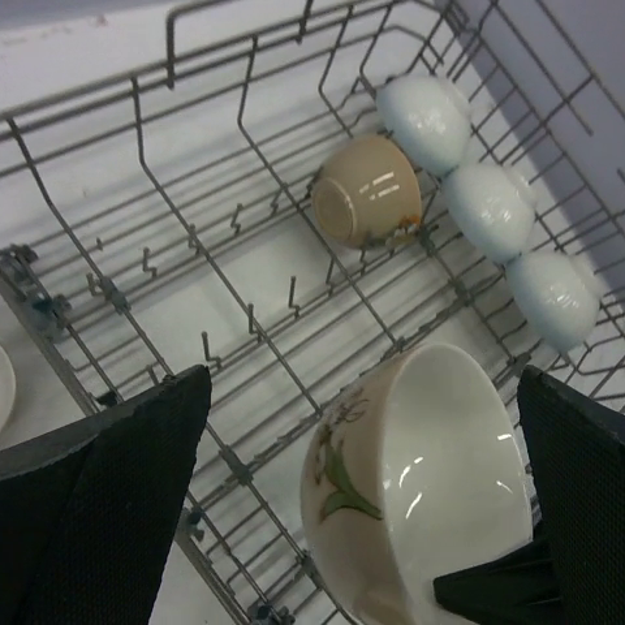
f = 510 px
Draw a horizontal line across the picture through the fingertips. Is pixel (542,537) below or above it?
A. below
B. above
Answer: A. below
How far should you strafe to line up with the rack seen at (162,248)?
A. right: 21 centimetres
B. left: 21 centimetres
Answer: B. left: 21 centimetres
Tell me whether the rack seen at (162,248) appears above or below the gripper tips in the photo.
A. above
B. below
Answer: A. above
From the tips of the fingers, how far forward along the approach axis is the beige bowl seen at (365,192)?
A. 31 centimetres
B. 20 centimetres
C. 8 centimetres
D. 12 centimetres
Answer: A. 31 centimetres
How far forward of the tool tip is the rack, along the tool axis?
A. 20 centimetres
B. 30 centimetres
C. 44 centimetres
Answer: B. 30 centimetres
